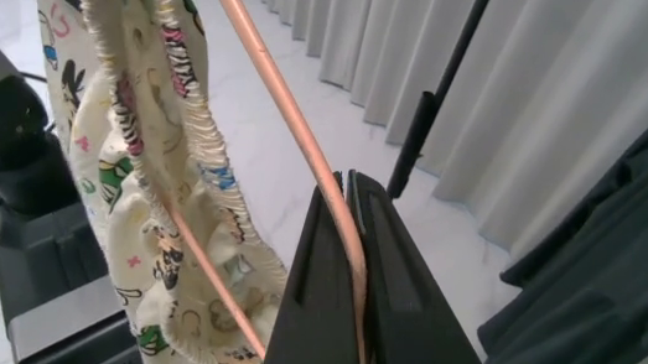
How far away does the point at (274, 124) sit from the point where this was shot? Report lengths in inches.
Roughly 72.4 in from the viewpoint.
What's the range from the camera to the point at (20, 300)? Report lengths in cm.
I'd say 40.9 cm.
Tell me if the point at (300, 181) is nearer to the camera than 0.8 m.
No
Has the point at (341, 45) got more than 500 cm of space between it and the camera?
No
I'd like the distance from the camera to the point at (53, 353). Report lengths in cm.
Depth: 38.0 cm.
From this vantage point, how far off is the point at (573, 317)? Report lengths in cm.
Somewhere near 54.8 cm.
